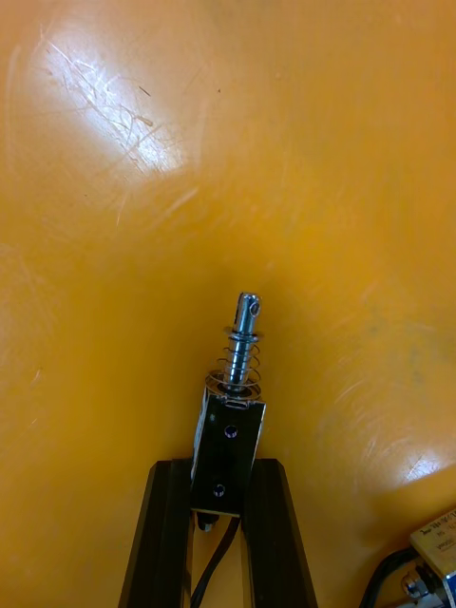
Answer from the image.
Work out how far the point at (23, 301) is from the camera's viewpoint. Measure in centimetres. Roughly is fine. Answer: Approximately 9cm.
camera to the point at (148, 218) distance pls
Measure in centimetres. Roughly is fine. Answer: Maybe 9cm.
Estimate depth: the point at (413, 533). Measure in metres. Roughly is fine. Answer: The point at (413, 533) sits about 0.11m away.
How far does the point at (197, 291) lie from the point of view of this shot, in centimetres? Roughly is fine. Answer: Its depth is about 9cm.
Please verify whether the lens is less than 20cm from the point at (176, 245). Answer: yep
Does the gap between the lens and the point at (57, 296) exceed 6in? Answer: nope
